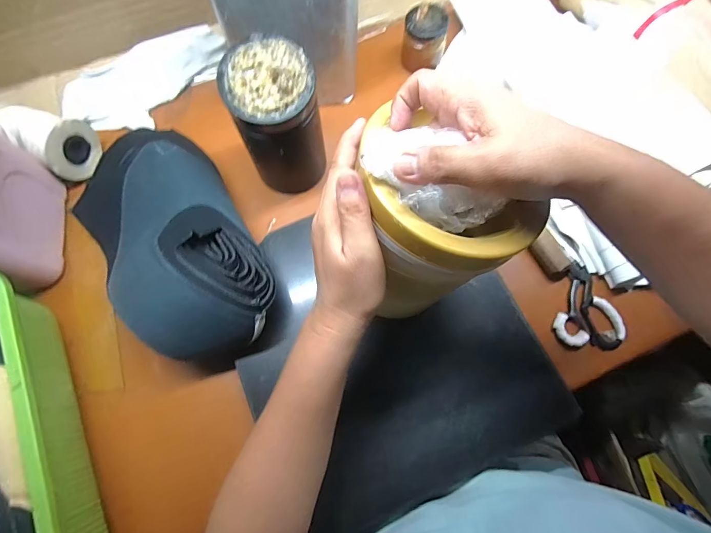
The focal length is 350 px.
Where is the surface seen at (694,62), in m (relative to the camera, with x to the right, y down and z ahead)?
(0.392, -0.236, 0.405)

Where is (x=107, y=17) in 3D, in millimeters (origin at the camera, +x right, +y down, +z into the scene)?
(-327, -328, 460)

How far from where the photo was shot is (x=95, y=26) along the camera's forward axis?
46.5 cm

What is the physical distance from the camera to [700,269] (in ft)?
0.706

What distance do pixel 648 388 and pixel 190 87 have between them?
1.022 meters

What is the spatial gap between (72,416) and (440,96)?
45.3cm

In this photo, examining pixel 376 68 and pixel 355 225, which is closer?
pixel 355 225

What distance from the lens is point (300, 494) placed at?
0.277m

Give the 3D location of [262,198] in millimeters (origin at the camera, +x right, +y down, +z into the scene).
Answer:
(-123, -90, 464)

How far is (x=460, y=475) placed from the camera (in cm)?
35.5

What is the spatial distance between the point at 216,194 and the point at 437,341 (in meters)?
0.303

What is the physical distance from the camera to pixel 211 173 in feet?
1.379

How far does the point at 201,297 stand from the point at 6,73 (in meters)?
0.435

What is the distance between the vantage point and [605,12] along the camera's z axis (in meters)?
0.463

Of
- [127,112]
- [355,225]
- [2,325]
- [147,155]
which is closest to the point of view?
[355,225]

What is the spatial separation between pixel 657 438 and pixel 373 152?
2.913 ft

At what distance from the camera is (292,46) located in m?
0.341

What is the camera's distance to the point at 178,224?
0.370m

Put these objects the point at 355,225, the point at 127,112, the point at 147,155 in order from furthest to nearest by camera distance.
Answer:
the point at 127,112 → the point at 147,155 → the point at 355,225

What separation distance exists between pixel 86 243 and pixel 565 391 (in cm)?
58.8

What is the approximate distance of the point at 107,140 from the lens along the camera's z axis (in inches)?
18.94

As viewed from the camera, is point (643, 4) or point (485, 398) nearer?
point (485, 398)

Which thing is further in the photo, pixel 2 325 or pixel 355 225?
pixel 2 325
